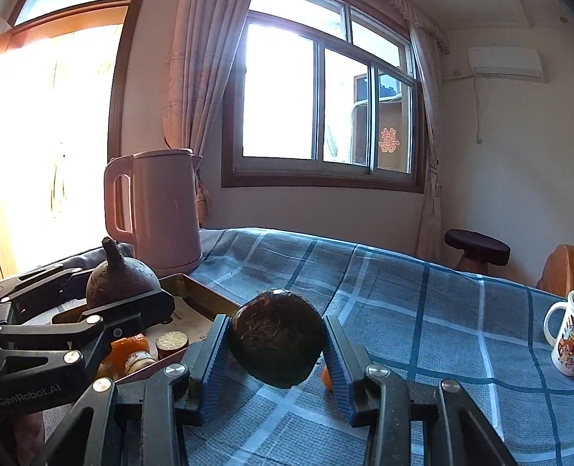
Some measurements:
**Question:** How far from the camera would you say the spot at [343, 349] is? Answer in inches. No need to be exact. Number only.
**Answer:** 3

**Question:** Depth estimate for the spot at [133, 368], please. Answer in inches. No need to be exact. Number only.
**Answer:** 7

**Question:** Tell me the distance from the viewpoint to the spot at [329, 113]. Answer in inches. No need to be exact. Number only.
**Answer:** 61

